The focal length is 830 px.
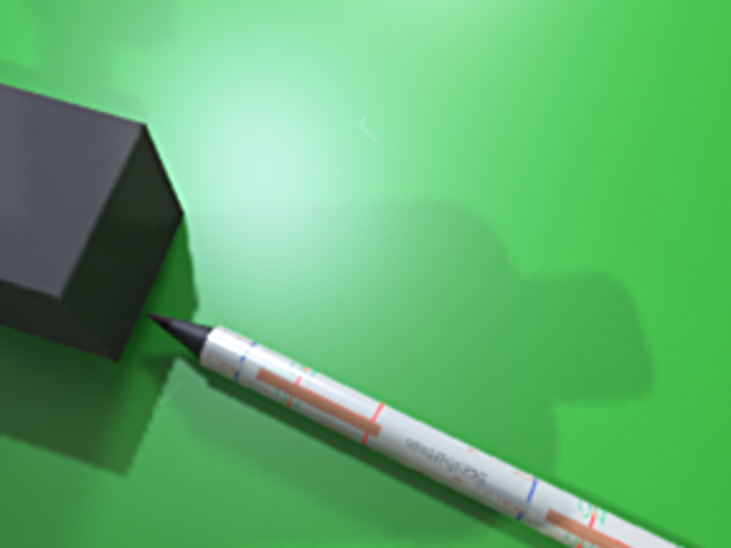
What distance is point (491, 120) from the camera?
0.662ft

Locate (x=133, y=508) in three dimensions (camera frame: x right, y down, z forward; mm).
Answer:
(-47, 48, 165)

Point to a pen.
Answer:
(463, 468)

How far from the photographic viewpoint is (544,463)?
16.9cm

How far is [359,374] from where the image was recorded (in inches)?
6.95

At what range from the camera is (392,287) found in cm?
18.4

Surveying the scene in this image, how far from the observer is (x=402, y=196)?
194mm

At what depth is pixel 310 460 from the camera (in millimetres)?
169

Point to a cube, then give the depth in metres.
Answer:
[36,216], 0.149 metres

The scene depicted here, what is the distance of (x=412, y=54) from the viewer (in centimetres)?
20.9

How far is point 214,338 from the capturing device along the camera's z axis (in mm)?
170
